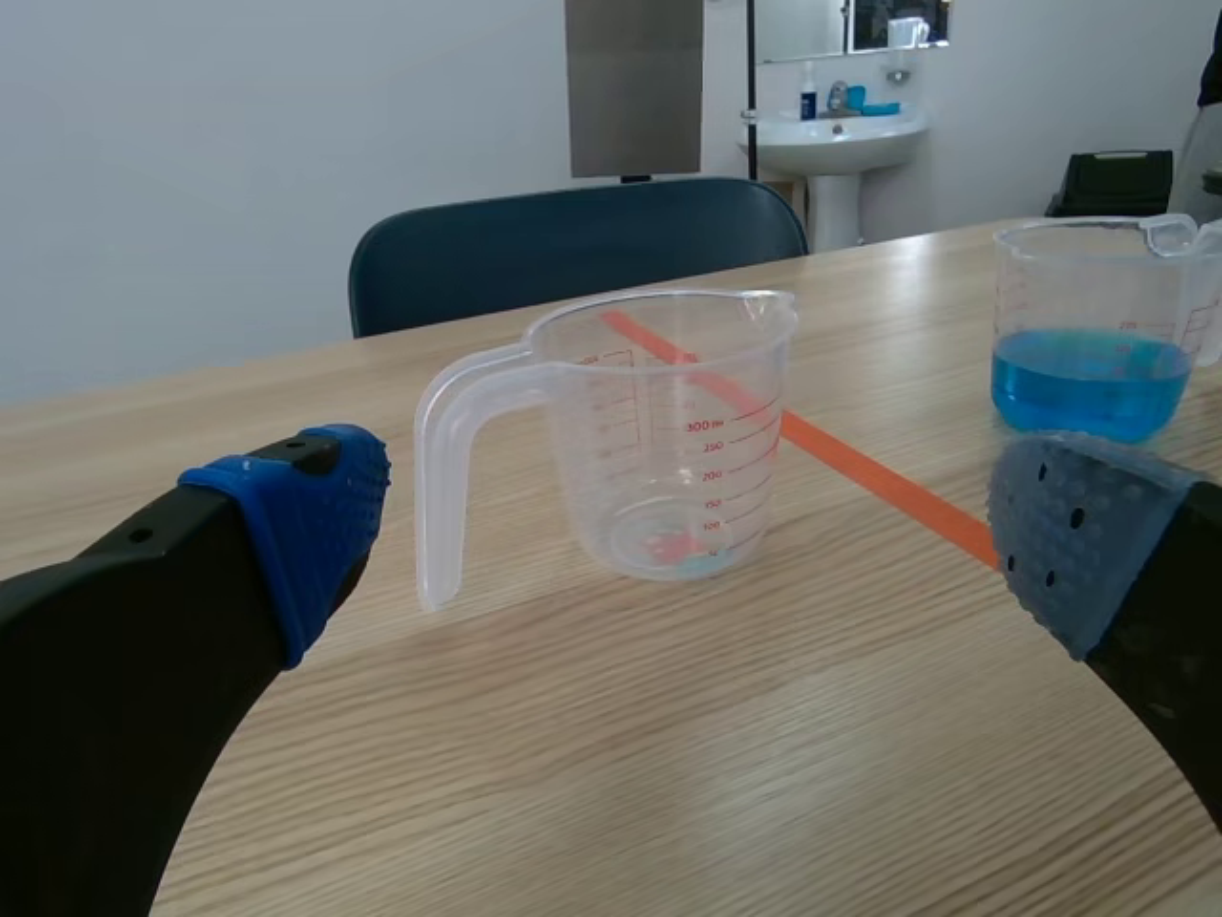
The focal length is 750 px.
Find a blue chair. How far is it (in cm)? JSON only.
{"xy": [575, 251], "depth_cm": 72.3}
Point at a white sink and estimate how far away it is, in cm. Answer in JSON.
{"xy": [831, 140], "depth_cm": 202.4}
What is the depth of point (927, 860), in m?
0.166
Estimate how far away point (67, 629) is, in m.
0.061
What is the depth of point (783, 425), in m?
0.382
